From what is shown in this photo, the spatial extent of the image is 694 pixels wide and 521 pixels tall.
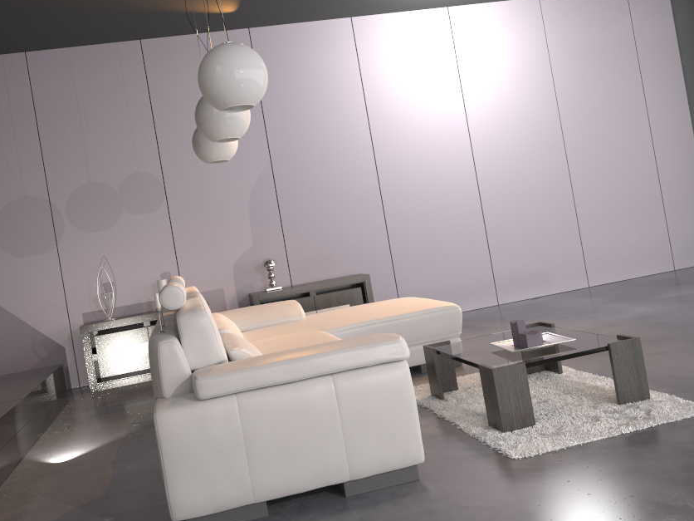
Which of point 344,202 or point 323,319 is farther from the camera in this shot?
point 344,202

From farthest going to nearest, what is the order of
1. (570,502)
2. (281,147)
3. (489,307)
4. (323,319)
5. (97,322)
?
(489,307) → (281,147) → (97,322) → (323,319) → (570,502)

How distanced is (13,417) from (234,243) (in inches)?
118

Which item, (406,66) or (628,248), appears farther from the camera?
(628,248)

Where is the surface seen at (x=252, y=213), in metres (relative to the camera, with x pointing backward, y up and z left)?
(-6.80, 0.44, 0.88)

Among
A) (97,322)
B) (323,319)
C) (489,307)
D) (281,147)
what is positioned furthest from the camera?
(489,307)

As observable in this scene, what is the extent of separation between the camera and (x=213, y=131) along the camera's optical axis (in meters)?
3.93

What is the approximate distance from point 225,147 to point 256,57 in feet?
5.63

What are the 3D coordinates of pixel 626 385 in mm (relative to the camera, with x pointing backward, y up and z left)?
(-3236, -537, -1208)

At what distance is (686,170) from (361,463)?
644 centimetres

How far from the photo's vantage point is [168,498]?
2.53m

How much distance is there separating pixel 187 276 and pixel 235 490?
4.28m

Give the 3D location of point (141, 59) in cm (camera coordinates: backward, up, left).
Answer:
(-658, 183, 187)

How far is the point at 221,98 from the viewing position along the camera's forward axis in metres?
3.10

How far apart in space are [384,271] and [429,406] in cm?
340

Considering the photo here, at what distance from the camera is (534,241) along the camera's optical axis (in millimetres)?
7420

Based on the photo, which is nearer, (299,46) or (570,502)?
(570,502)

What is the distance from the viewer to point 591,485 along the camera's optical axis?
244 centimetres

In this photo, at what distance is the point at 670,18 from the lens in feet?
25.5

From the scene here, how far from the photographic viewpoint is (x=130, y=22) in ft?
19.9

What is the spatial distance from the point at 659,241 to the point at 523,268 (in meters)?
1.55

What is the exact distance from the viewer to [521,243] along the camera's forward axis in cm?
739

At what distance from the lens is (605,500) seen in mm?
2307
